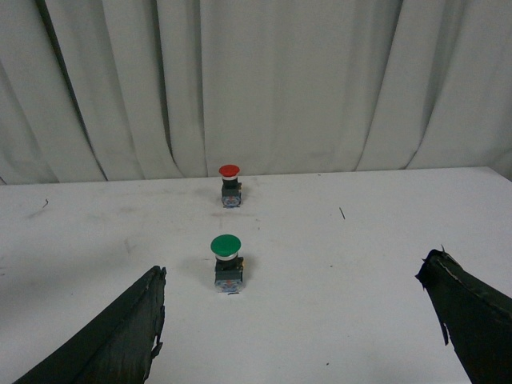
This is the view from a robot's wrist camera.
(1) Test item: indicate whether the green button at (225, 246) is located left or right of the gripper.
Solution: Going by the photo, left.
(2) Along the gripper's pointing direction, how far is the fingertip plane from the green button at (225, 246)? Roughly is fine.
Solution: Estimated 24 cm.
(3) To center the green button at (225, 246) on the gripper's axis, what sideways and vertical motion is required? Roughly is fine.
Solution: Shift 5 cm to the left and 18 cm down.
